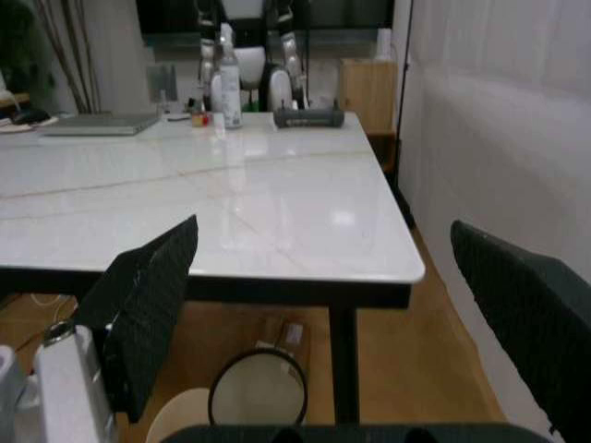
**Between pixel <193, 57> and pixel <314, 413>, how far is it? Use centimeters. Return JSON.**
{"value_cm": 240.2}

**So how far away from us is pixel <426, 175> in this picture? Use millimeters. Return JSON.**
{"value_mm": 1847}

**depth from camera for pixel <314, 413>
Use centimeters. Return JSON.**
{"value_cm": 113.7}

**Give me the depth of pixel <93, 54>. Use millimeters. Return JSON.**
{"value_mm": 2728}

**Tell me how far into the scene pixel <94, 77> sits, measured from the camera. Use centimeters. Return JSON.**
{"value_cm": 270.3}

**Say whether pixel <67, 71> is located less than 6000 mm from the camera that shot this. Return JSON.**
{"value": true}

